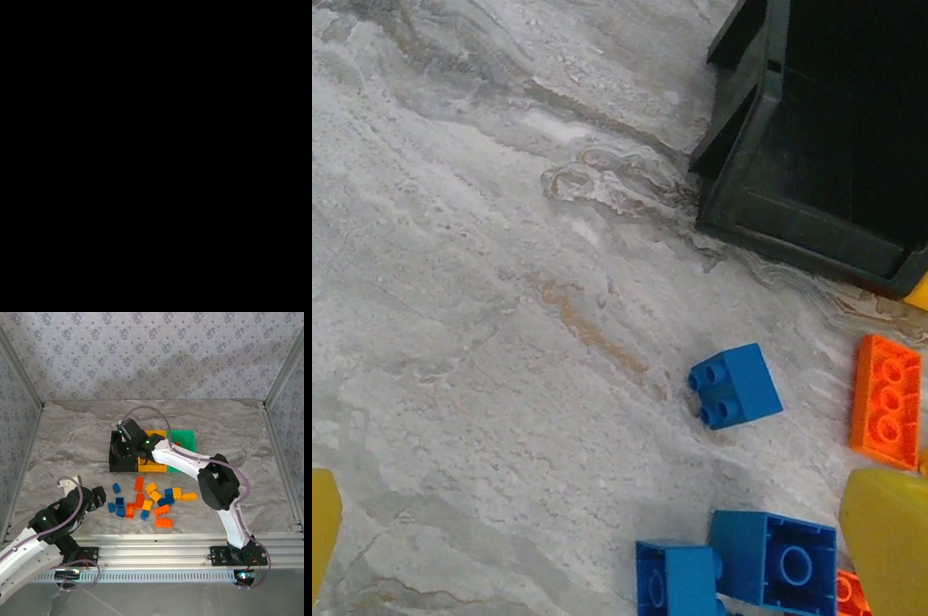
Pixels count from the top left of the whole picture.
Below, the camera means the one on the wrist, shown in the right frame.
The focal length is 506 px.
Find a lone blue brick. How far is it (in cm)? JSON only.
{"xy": [733, 387], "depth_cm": 21.5}
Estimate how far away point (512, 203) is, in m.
0.252
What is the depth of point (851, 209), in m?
0.309
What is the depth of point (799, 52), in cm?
33.0
